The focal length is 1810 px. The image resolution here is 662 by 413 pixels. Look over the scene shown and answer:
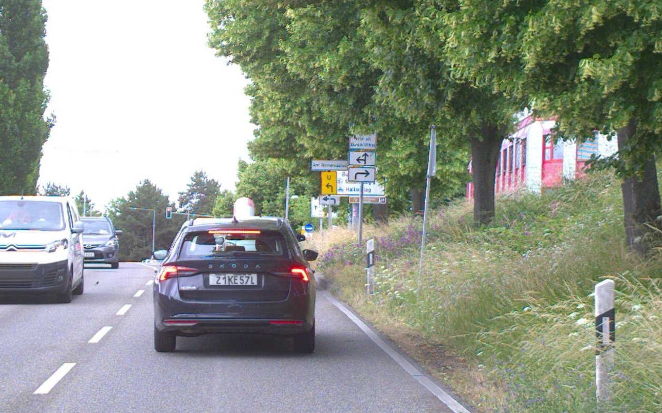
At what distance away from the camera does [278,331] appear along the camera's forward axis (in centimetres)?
1843

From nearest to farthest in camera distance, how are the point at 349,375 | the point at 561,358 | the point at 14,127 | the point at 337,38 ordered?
the point at 561,358 < the point at 349,375 < the point at 337,38 < the point at 14,127

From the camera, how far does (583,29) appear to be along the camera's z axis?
50.6 ft

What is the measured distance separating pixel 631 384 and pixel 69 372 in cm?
783

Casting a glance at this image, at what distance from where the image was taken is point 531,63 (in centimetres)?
1633

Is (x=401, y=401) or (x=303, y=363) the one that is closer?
(x=401, y=401)

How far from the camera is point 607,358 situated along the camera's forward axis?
36.9ft

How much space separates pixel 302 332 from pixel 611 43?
4768 millimetres

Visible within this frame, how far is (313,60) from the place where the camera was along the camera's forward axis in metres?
33.2

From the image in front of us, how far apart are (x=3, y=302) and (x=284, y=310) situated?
41.3ft

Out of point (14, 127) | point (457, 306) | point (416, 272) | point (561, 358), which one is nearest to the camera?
point (561, 358)

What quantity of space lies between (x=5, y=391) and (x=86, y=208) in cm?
1701

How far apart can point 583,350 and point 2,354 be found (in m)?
8.31

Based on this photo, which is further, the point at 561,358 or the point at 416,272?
the point at 416,272

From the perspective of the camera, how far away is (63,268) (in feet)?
101

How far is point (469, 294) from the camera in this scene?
24.0 m

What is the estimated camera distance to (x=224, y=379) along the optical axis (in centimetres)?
1678

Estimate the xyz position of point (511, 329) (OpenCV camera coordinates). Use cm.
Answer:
(183, 124, 1844)

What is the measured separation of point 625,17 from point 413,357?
561 centimetres

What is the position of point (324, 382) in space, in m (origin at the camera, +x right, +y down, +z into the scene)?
(-0.06, 1.60, 16.53)

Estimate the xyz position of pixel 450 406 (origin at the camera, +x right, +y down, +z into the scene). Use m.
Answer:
(0.97, 1.61, 14.67)

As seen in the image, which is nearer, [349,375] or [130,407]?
[130,407]

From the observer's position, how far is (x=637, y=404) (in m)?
11.5
